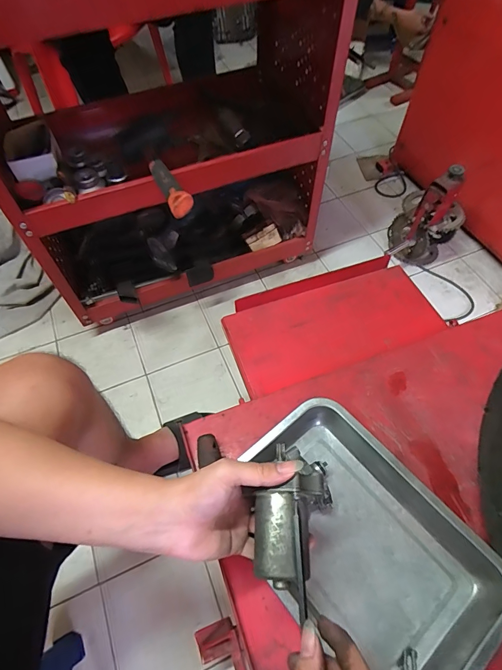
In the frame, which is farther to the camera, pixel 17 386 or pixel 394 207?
pixel 394 207

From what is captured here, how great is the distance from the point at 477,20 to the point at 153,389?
53.13 inches

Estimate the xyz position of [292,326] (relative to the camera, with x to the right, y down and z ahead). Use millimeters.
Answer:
(72, -15, 645)

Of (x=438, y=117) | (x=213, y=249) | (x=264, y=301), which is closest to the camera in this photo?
(x=264, y=301)

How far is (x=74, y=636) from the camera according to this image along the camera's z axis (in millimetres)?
668

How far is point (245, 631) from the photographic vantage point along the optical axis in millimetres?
414

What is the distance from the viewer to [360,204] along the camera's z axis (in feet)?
4.230

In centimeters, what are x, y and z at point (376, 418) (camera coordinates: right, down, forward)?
(18.4, 12.3, 54.5)

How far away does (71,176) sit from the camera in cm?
71.7

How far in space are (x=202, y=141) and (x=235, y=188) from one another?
0.616ft

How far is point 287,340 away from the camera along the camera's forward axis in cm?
62.8

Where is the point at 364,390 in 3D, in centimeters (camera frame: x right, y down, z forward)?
(17.5, 8.5, 57.0)

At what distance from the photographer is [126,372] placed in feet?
3.131

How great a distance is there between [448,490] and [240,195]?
0.865 metres

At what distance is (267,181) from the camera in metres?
1.025

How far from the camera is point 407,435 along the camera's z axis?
53.1cm

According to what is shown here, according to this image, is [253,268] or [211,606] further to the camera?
[253,268]

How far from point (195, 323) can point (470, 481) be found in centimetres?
74.7

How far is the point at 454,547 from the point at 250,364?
35.6cm

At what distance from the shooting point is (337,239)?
1.201 m

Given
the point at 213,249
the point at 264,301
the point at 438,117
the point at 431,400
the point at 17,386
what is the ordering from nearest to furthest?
1. the point at 17,386
2. the point at 431,400
3. the point at 264,301
4. the point at 213,249
5. the point at 438,117

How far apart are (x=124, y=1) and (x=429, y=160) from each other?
1.019 m
